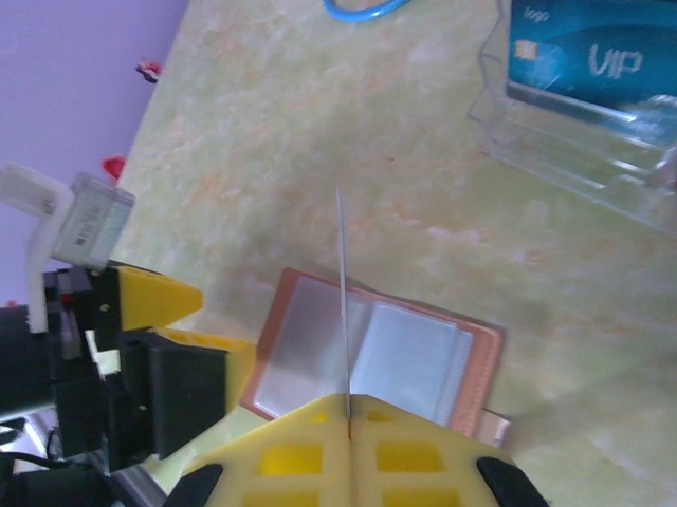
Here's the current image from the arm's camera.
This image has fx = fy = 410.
viewer distance to the blue VIP card @ x=587, y=63	7.2 inches
which nearer pixel x=50, y=145 vs pixel x=262, y=262	pixel x=262, y=262
deeper object, pixel x=381, y=117 vs pixel x=610, y=400	pixel x=381, y=117
pixel x=488, y=414 camera depth	8.3 inches
camera range to pixel x=407, y=418	3.1 inches
camera depth of pixel x=485, y=80	10.7 inches
pixel x=485, y=80 distance from the blue VIP card @ x=587, y=63	3.7 inches
